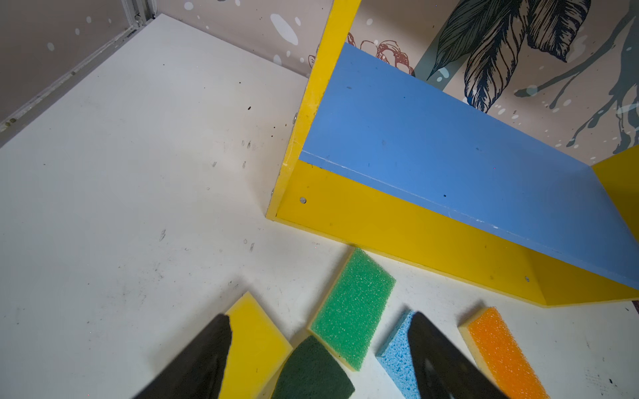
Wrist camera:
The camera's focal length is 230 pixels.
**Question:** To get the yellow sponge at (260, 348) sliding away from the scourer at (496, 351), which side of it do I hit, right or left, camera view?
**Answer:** right

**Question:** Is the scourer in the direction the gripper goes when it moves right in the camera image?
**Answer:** yes

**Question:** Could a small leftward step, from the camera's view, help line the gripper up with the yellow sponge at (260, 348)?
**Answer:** yes

